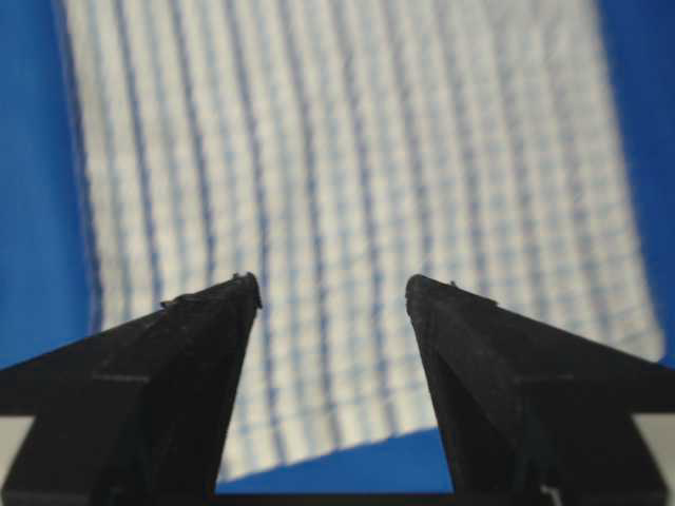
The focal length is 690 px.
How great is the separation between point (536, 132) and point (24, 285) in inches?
10.16

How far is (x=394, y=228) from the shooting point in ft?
1.094

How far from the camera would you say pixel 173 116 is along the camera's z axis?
0.334m

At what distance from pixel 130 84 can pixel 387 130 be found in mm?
128

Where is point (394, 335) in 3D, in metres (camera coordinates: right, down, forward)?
(0.029, 0.034, 0.324)

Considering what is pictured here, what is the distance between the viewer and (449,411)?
0.435ft

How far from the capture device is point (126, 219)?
32.2 centimetres

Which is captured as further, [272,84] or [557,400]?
[272,84]

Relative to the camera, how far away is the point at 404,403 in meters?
0.319

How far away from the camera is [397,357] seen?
322 millimetres

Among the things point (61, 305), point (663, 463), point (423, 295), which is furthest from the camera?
point (61, 305)

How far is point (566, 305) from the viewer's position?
1.099ft

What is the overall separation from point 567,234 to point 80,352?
28.9 cm

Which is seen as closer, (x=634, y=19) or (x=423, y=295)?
(x=423, y=295)

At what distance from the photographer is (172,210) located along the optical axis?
1.067ft

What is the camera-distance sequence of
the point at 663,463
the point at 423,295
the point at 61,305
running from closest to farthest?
the point at 663,463 < the point at 423,295 < the point at 61,305

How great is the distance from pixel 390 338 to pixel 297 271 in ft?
0.178

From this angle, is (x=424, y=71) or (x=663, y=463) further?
(x=424, y=71)

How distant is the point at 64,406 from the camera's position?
8.1 centimetres

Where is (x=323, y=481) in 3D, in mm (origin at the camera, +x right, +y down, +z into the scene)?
(-5, 98, 308)

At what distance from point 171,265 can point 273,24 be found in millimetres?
133

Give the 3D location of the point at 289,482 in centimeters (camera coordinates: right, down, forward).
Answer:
(-2.0, 9.8, 30.7)

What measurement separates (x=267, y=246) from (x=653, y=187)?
0.199m
